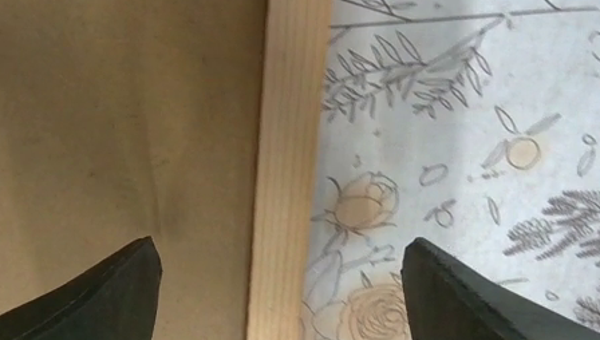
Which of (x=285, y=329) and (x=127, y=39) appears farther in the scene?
(x=285, y=329)

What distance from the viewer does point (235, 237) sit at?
16.8cm

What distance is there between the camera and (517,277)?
6.97 inches

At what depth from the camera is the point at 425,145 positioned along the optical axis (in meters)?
0.162

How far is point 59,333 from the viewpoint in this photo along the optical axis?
0.085 metres

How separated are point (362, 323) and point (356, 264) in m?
0.021

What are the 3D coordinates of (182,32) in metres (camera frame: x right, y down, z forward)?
(-0.030, -0.035, 0.149)

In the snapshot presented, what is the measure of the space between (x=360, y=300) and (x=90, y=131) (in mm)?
93

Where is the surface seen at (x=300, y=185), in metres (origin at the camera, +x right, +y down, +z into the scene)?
(0.000, 0.004, 0.163)

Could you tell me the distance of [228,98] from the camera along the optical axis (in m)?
0.155

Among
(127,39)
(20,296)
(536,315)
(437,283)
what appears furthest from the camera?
(20,296)

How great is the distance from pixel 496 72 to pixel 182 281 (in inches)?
4.21

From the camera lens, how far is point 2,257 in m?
0.166

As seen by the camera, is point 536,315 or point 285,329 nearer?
point 536,315

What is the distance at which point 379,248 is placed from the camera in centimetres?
17.2

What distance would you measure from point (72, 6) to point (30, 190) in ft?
0.174

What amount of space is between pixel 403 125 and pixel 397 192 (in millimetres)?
20

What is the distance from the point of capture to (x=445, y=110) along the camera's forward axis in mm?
159

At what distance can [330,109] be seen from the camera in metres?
0.157

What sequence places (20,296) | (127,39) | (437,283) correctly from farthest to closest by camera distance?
(20,296), (127,39), (437,283)

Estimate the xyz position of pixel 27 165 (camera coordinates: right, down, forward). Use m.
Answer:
(-0.075, -0.001, 0.158)

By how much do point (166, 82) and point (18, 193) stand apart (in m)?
0.054

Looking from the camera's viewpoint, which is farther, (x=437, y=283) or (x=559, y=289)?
(x=559, y=289)
